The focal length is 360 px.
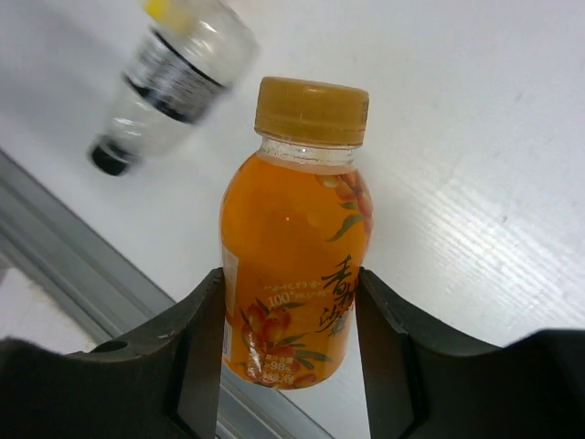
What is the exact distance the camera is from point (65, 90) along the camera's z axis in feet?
1.088

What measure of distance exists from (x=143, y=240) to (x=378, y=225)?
7.80 inches

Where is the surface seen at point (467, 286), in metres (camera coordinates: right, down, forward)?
(0.113, 0.043, 0.236)

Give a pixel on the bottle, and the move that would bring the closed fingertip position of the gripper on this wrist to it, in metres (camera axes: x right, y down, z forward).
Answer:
[297,265], offset (0.002, -0.008, -0.025)

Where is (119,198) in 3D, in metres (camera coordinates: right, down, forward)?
(-0.157, -0.021, 0.315)

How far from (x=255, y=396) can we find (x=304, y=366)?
167mm

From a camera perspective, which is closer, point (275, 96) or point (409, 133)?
point (275, 96)

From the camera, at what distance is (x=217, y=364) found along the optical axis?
0.117m

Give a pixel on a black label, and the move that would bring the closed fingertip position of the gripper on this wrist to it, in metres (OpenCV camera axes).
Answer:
(175, 78), offset (-0.080, -0.120, 0.092)

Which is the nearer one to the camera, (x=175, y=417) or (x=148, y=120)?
(x=175, y=417)

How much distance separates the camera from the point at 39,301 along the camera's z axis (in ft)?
1.100

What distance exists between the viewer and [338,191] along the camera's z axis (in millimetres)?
125

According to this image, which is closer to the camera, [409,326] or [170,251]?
[409,326]

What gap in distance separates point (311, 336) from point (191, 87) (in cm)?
19.3

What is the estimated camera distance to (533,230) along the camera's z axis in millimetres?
225

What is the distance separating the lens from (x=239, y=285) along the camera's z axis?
0.133 m

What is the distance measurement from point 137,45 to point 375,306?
31.5cm

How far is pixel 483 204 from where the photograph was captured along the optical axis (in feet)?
0.764

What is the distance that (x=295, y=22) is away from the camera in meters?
0.268
